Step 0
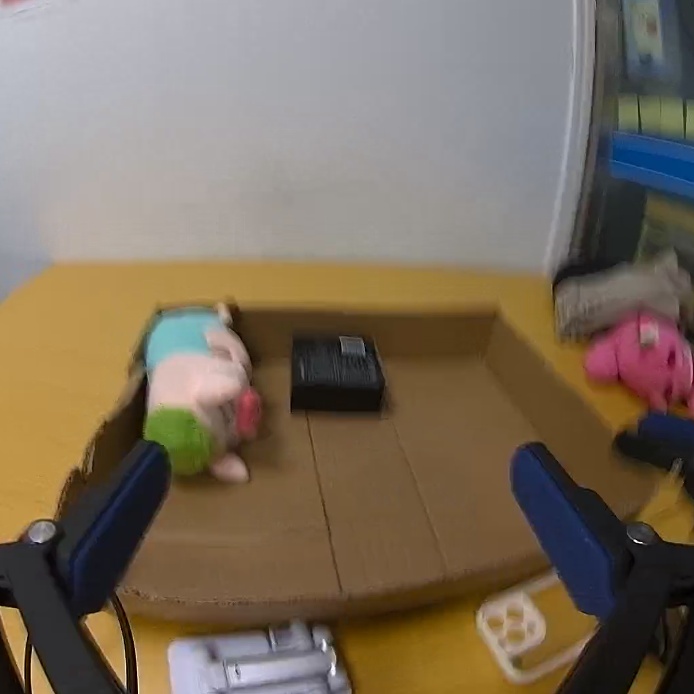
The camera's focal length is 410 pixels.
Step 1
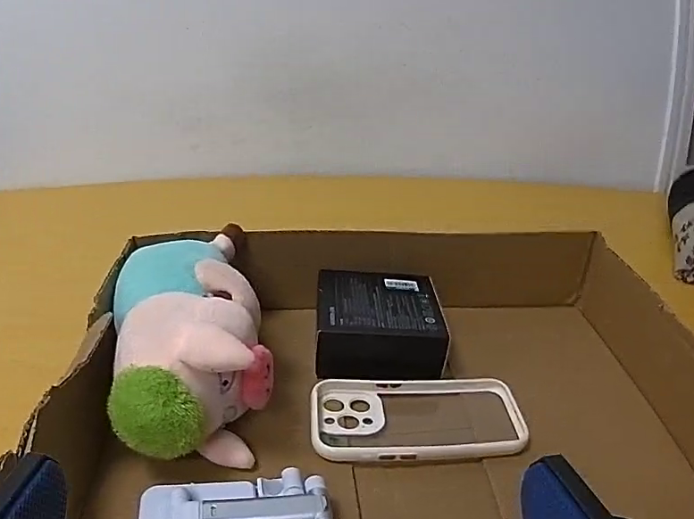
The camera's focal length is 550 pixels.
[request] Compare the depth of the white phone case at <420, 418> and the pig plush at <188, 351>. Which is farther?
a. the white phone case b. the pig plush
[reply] a
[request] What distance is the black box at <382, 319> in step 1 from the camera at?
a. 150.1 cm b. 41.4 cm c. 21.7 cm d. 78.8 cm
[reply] b
